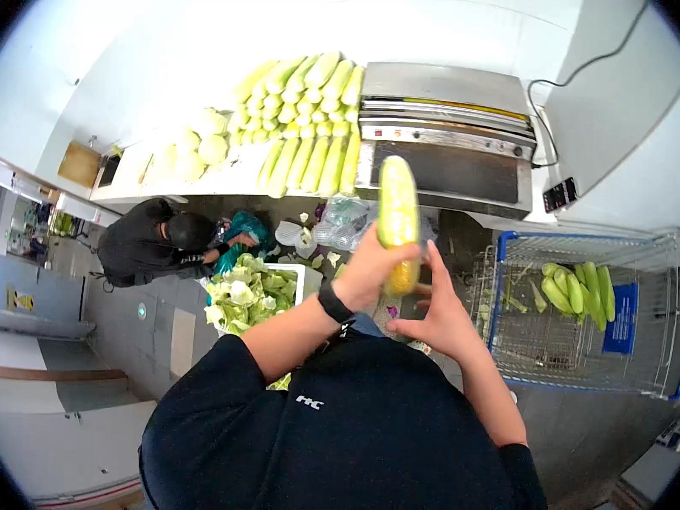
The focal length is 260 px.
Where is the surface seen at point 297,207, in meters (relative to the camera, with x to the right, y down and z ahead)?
(-0.292, -0.332, 1.770)

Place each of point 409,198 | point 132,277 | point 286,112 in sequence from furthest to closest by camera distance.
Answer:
point 132,277 → point 286,112 → point 409,198

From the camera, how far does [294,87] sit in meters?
0.629

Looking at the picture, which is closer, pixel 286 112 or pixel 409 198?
pixel 409 198

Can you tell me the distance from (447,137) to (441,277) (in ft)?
1.507

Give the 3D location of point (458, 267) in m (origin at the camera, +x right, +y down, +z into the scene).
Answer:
(0.673, 0.070, 1.370)

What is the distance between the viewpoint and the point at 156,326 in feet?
6.177

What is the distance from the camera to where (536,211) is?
0.603m

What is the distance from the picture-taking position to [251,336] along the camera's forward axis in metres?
0.354

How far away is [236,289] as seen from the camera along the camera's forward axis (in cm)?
113.2

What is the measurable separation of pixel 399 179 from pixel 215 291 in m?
1.105

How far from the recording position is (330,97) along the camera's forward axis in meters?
0.651

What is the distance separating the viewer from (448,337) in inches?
12.12

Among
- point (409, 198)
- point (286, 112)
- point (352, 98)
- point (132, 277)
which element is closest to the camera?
point (409, 198)

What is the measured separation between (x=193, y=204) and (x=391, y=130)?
3.486ft

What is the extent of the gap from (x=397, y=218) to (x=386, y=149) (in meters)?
0.380

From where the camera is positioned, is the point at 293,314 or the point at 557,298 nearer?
the point at 293,314

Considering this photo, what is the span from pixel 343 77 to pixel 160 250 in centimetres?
106.1

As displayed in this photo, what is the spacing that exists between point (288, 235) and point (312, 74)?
3.669ft

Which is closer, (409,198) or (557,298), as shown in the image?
(409,198)

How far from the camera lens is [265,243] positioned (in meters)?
1.692

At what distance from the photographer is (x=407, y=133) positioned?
63.3 centimetres

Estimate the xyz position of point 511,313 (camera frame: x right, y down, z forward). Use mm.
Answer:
(662, 227, 831)
